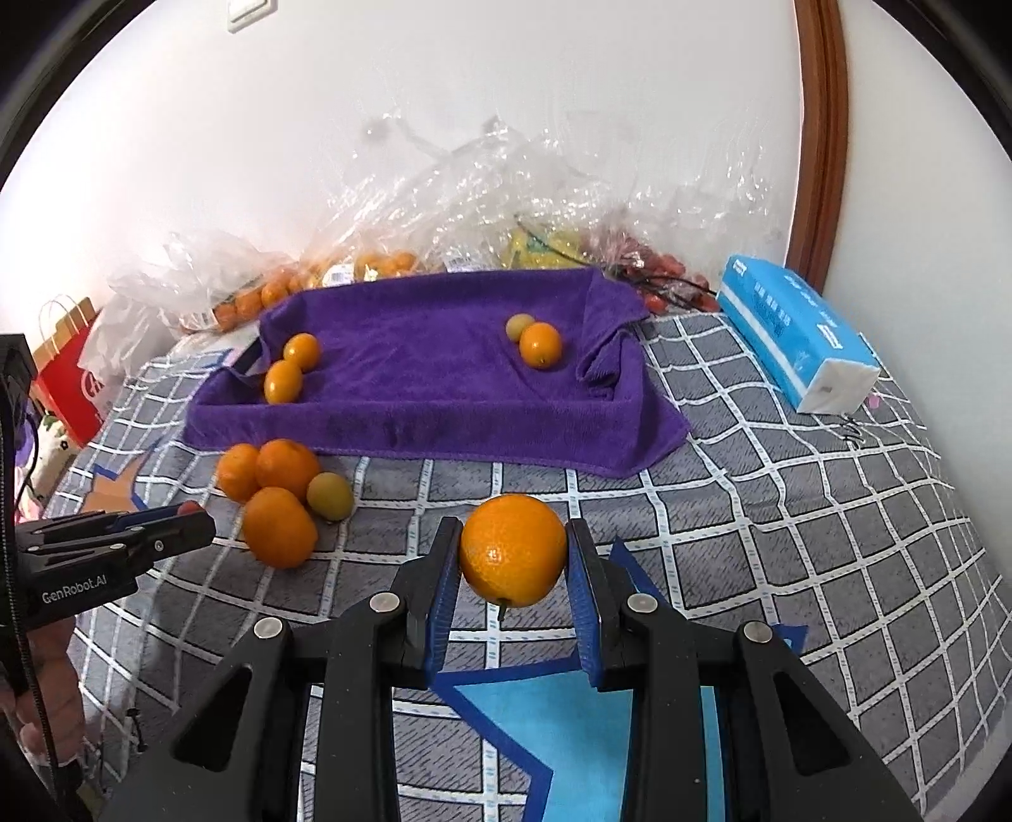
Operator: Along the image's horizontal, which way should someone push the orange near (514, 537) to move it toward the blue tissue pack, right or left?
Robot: right
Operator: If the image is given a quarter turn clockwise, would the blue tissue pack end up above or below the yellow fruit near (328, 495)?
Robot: below
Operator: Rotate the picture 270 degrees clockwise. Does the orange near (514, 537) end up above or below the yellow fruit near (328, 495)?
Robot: above
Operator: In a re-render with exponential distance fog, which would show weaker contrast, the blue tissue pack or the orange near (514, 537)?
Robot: the blue tissue pack
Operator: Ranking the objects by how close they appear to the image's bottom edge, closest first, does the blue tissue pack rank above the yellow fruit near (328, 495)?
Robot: no
